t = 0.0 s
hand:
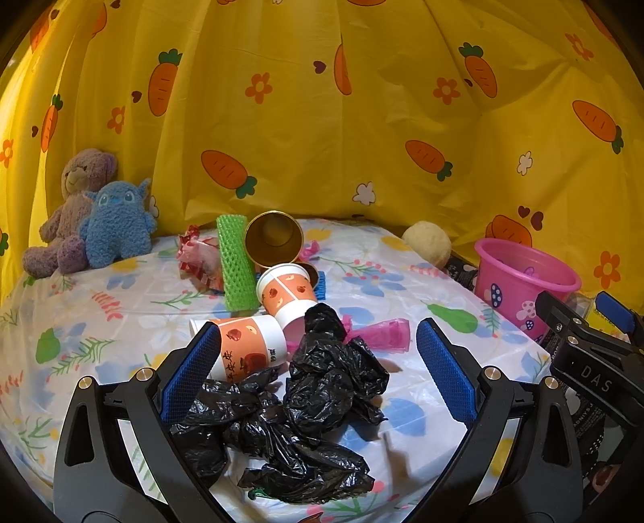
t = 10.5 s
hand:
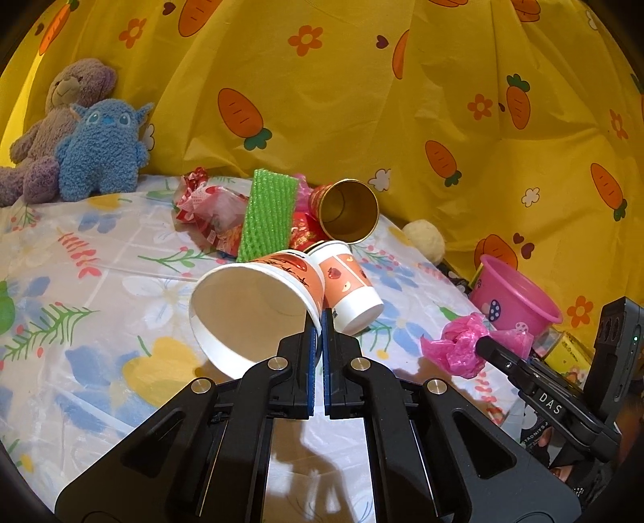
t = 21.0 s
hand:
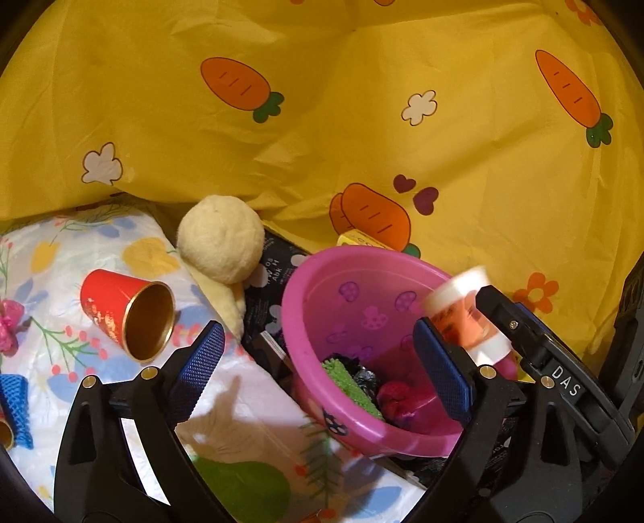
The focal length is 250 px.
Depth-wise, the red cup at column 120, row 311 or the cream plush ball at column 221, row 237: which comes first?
The red cup
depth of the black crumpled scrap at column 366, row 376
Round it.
12 inches
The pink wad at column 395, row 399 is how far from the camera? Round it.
11 inches
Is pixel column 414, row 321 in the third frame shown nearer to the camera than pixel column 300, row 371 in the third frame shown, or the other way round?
Pixel column 300, row 371 in the third frame shown
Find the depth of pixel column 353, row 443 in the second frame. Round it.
6 inches
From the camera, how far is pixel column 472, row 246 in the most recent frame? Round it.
13 inches
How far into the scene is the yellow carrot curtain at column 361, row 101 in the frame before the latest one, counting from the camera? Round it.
16 inches
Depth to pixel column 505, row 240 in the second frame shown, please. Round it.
22 inches
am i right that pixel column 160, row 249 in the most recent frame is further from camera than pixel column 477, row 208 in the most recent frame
Nope
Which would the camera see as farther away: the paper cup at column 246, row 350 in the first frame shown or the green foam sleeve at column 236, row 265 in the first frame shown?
The green foam sleeve
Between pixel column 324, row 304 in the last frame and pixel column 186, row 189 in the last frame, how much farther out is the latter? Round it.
3 inches
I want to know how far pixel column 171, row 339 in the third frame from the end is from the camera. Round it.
10 inches
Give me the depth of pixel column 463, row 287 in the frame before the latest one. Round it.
25 inches
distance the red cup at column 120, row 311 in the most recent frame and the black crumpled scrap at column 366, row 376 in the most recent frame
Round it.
12 inches
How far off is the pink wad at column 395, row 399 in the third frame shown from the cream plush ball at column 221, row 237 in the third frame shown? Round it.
13 inches
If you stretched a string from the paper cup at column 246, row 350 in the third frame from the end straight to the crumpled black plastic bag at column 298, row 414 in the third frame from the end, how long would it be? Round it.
3 inches
